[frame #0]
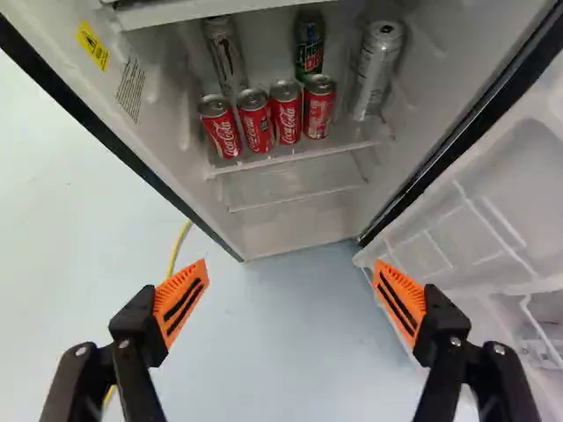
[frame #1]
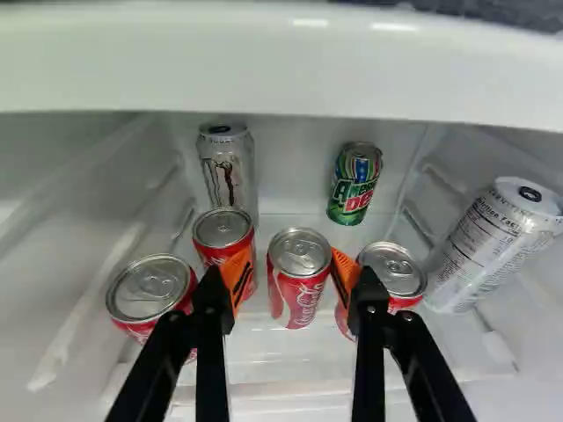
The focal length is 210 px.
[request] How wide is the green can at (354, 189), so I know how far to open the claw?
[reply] 62 millimeters or so.
